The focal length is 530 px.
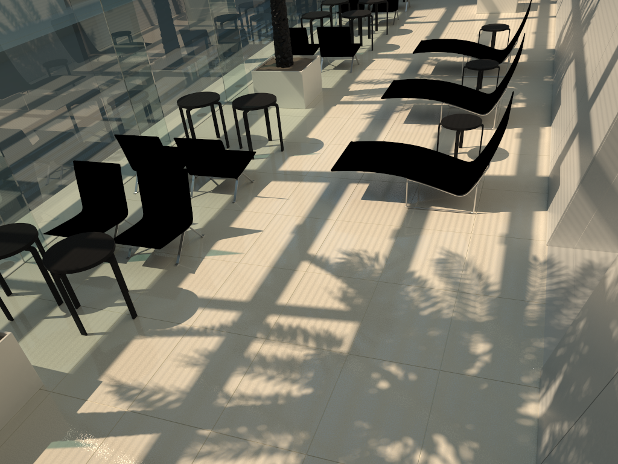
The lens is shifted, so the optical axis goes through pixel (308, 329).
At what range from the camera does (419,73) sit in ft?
35.1

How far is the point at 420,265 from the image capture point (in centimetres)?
571

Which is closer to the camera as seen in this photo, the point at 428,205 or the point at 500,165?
the point at 428,205

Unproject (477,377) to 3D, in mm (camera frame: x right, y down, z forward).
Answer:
(1420, 399, 4446)

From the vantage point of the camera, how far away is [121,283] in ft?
16.9

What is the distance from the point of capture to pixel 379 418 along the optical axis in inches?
166

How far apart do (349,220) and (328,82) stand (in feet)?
18.5

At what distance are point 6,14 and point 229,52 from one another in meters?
4.69

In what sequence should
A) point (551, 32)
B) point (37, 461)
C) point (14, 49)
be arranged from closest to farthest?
point (37, 461), point (14, 49), point (551, 32)

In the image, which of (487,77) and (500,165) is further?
(487,77)

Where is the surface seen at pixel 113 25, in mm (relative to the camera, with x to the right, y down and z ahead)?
(-2639, -4118, 7113)

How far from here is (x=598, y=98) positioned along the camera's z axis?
5651mm

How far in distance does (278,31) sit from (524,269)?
263 inches

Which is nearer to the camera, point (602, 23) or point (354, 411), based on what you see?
point (354, 411)

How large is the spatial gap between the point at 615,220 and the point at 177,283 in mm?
4660

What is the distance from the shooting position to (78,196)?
23.4 ft

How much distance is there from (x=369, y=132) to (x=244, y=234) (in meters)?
3.45

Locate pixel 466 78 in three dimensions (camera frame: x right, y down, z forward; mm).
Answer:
(3058, -4893, 10236)

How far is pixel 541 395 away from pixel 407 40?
446 inches

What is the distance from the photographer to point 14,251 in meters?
5.18

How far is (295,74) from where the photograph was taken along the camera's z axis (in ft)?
30.7

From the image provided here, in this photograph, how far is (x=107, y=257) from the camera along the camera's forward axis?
4.98 meters

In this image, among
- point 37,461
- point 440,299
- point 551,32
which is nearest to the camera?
point 37,461
